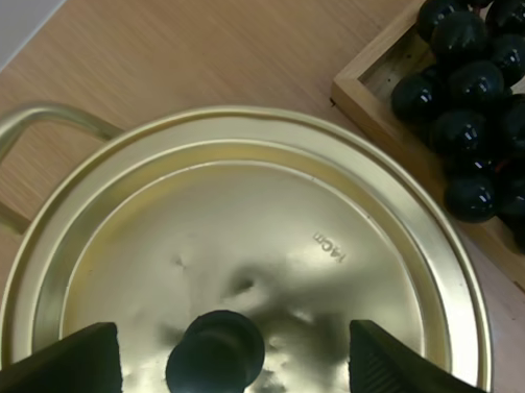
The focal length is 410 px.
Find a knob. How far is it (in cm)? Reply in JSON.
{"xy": [214, 362], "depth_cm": 11.3}
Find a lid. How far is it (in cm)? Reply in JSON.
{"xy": [269, 236], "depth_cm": 14.3}
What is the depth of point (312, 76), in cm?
21.3
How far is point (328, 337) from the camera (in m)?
0.14
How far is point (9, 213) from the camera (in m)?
0.15
